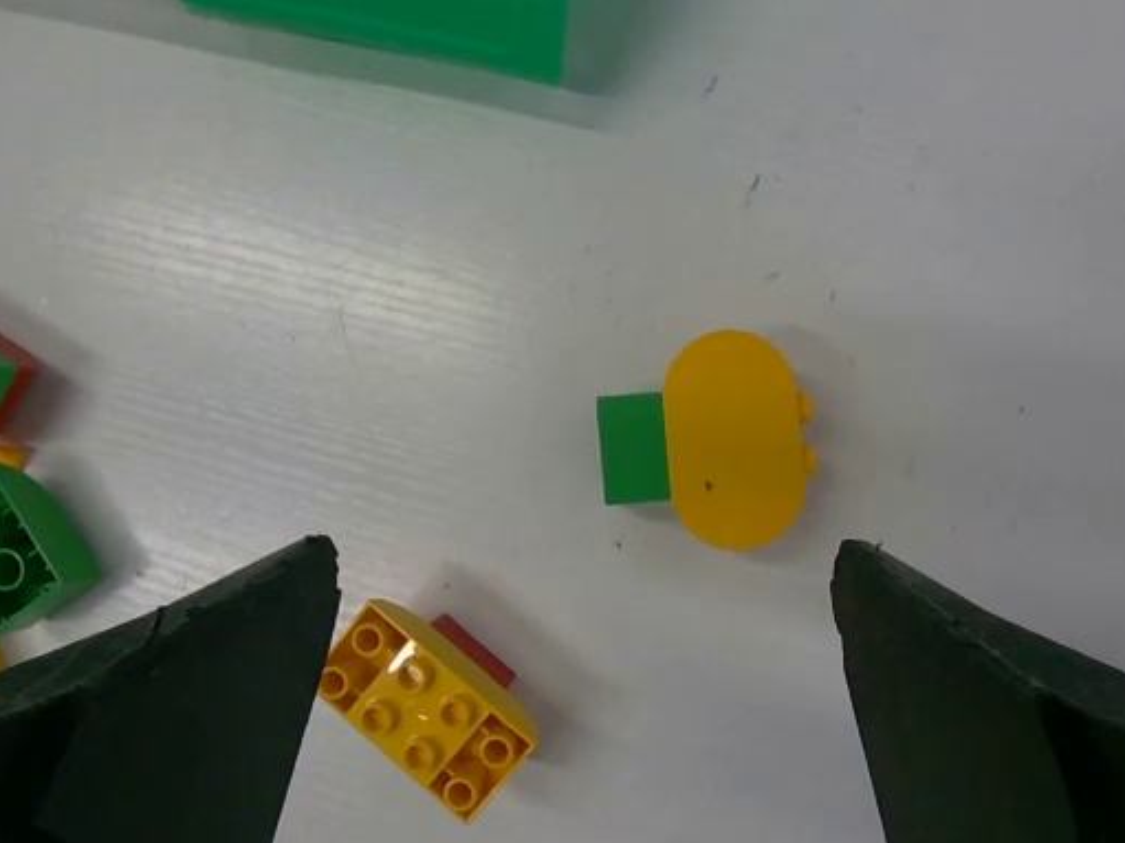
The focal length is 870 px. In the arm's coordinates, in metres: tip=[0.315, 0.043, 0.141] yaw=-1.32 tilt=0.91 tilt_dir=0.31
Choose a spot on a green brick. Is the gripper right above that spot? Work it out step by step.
Green brick: at (1, 533)
Spot straight below the gripper: (631, 520)
Offset right in the picture: about -0.198 m
Offset up in the picture: about -0.005 m
Picture right, in the arm's axes = (cos(yaw), sin(yaw)) = (cos(-1.32), sin(-1.32)) = (0.248, -0.969)
Picture up, in the arm's axes = (-sin(yaw), cos(yaw)) = (0.969, 0.248)
Move = offset right * picture right + offset up * picture up = -0.198 * (0.248, -0.969) + (-0.005) * (0.969, 0.248) = (-0.054, 0.191) m
Goal = tip + move = (0.315, 0.043) + (-0.054, 0.191) = (0.261, 0.234) m
Distance to move = sqrt((-0.054)^2 + 0.191^2) = 0.198 m
Lined up (within 0.02 m)? 0.198 >= 0.02, so no
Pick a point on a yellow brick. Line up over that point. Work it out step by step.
Yellow brick: at (406, 687)
Spot straight below the gripper: (631, 520)
Offset right in the picture: about -0.061 m
Offset up in the picture: about -0.046 m
Picture right, in the arm's axes = (cos(yaw), sin(yaw)) = (cos(-1.32), sin(-1.32)) = (0.248, -0.969)
Picture up, in the arm's axes = (-sin(yaw), cos(yaw)) = (0.969, 0.248)
Move = offset right * picture right + offset up * picture up = -0.061 * (0.248, -0.969) + (-0.046) * (0.969, 0.248) = (-0.060, 0.048) m
Goal = tip + move = (0.315, 0.043) + (-0.060, 0.048) = (0.255, 0.091) m
Distance to move = sqrt((-0.060)^2 + 0.048^2) = 0.077 m
Lined up before the move (within 0.02 m)? 0.077 >= 0.02, so no
